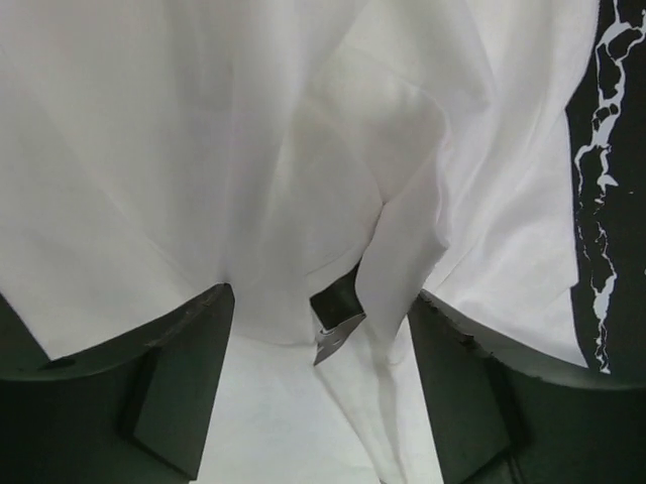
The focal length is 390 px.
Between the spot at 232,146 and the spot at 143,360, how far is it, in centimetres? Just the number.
10
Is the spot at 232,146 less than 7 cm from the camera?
no
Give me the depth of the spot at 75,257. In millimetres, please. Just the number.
160
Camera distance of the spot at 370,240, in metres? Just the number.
0.18
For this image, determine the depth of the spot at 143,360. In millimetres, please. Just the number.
78
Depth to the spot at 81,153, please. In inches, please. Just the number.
6
